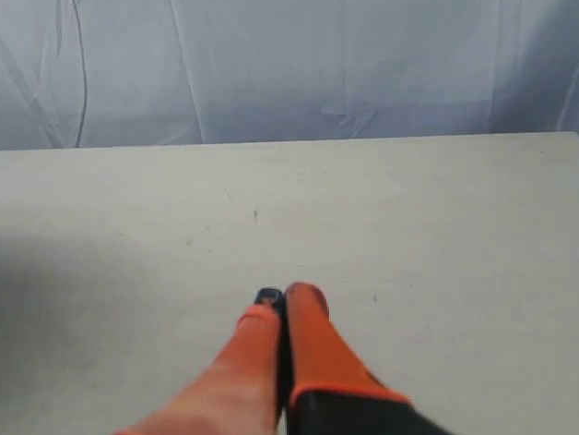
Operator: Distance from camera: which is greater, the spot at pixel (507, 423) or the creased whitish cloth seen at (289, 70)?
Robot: The creased whitish cloth seen at (289, 70).
